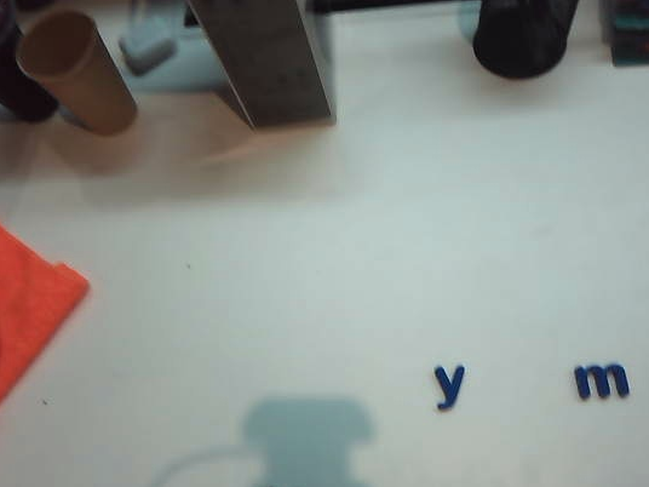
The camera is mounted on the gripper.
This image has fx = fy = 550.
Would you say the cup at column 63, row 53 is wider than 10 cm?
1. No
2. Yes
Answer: 1. No
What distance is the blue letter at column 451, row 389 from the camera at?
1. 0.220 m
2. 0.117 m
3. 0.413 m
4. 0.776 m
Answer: 3. 0.413 m
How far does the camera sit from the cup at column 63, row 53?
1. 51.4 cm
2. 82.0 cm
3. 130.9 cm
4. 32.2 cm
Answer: 1. 51.4 cm
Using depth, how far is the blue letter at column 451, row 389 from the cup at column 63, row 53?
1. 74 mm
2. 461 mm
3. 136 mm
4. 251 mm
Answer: 2. 461 mm
